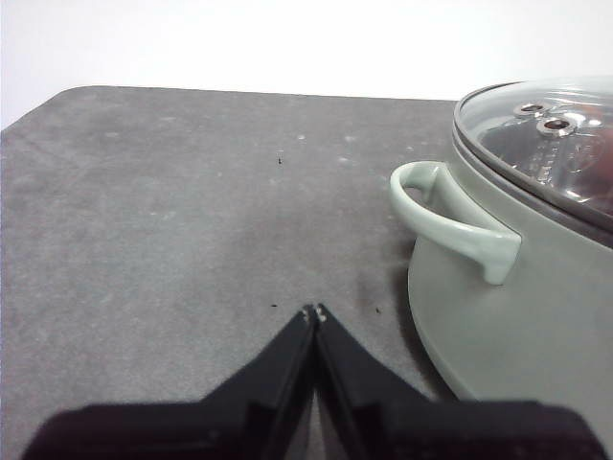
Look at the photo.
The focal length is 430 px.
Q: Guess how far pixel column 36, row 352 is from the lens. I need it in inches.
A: 10.3 inches.
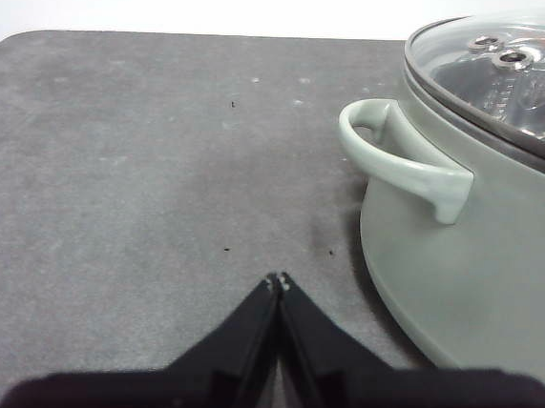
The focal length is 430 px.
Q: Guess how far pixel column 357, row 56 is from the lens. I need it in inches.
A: 25.9 inches.
